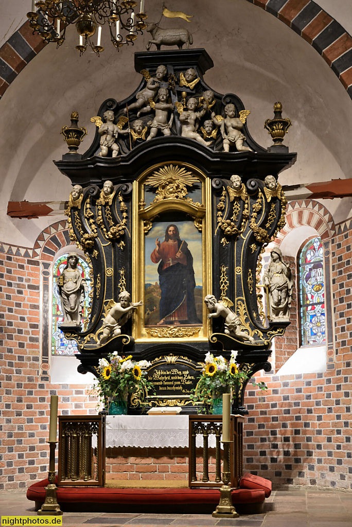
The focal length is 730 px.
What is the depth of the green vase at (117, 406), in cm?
962.5
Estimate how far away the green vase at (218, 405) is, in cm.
929.7
